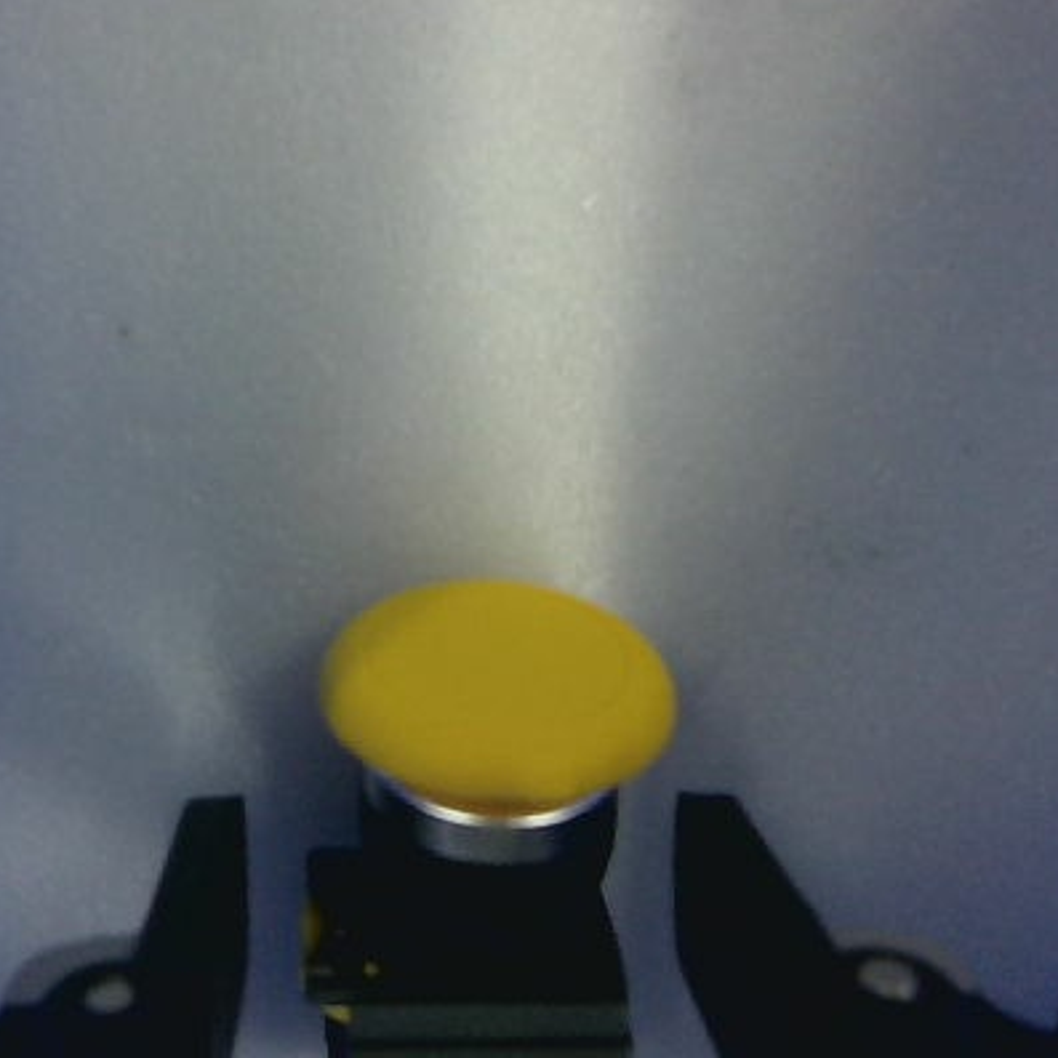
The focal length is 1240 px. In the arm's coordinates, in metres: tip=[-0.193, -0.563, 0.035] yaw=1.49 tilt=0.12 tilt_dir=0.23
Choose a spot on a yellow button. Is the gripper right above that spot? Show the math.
Yellow button: at (497, 696)
Going straight down, the gripper lands at: (459, 864)
Gap right in the picture: about 0.004 m
Gap up in the picture: about 0.027 m
Picture right, in the arm's axes = (cos(yaw), sin(yaw)) = (cos(1.49), sin(1.49)) = (0.081, 0.997)
Picture up, in the arm's axes = (-sin(yaw), cos(yaw)) = (-0.997, 0.081)
Move = gap right * picture right + gap up * picture up = 0.004 * (0.081, 0.997) + 0.027 * (-0.997, 0.081) = (-0.027, 0.006) m
Target = tip + move = (-0.193, -0.563) + (-0.027, 0.006) = (-0.220, -0.557) m
Distance to move = sqrt((-0.027)^2 + 0.006^2) = 0.028 m
Lined up (within 0.02 m)? 0.028 >= 0.02, so no
